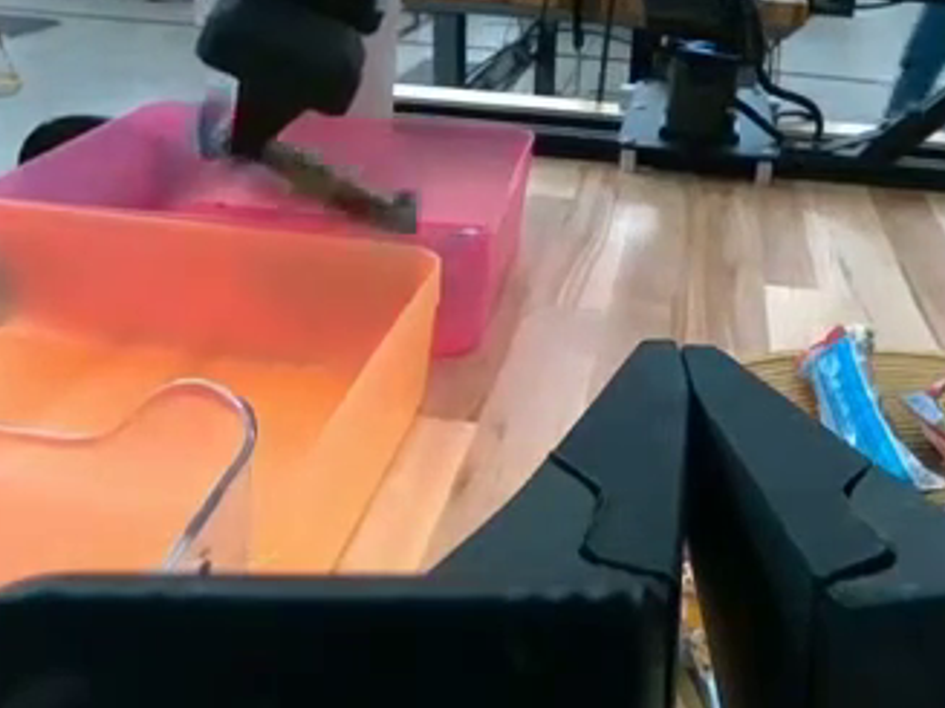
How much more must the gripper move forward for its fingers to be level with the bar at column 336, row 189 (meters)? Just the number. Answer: 0.36
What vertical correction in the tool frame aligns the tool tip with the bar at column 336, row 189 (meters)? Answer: 0.09 down
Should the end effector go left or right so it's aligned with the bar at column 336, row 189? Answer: left
